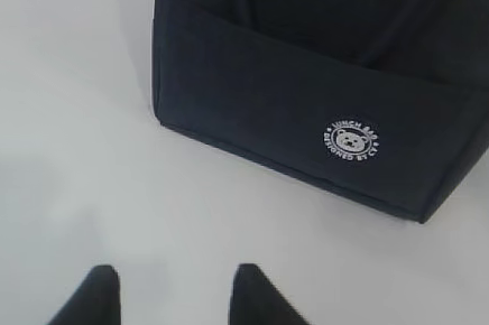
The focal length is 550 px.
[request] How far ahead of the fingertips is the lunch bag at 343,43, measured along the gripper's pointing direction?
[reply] roughly 0.195 metres
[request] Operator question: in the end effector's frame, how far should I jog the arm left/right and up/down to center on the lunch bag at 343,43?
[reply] right: 0.091 metres, then up: 0.025 metres
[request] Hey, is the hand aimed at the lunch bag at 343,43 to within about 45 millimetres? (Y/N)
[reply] N
